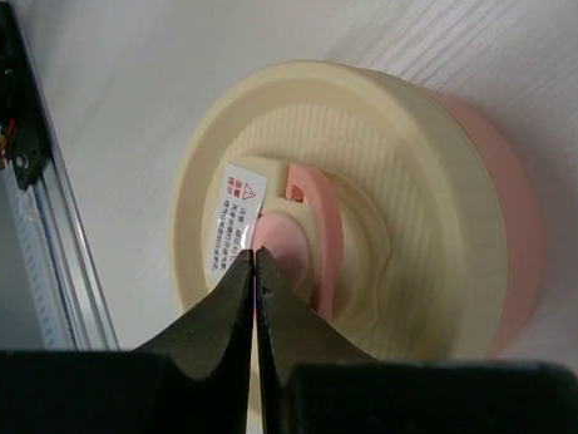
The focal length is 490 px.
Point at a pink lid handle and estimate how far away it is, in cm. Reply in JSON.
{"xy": [309, 185], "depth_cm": 14.0}
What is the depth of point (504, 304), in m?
0.124
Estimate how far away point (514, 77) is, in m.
0.158
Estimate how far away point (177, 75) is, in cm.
29.5
